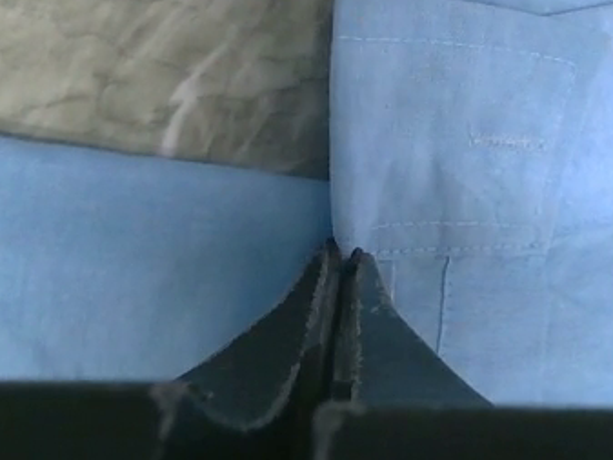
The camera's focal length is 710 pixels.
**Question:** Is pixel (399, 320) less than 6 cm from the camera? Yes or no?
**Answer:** no

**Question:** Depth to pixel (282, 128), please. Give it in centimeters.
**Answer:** 14.7 cm

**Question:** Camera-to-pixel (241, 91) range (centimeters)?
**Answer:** 14.1 cm

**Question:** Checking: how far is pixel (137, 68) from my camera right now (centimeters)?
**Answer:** 13.3 cm

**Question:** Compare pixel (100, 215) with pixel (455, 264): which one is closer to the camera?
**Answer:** pixel (100, 215)

